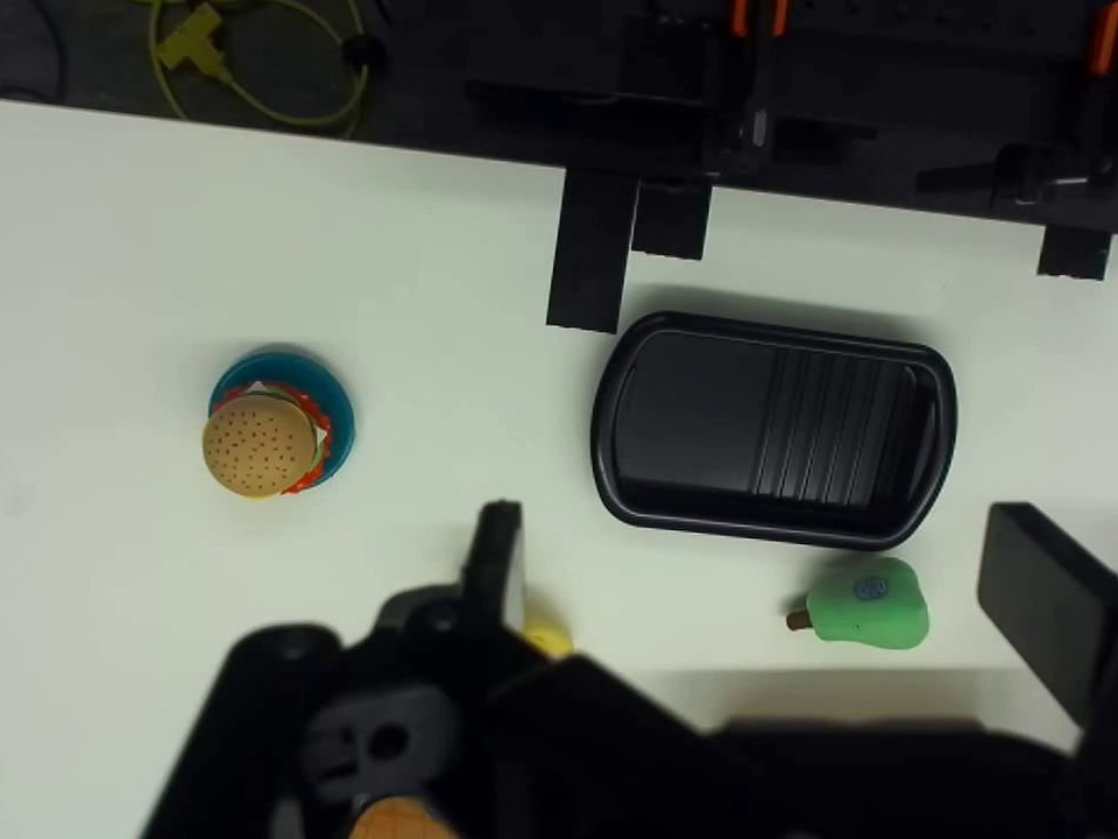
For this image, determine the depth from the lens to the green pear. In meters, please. 0.607m, roughly.
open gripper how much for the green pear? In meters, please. Around 0.084m, I'd say.
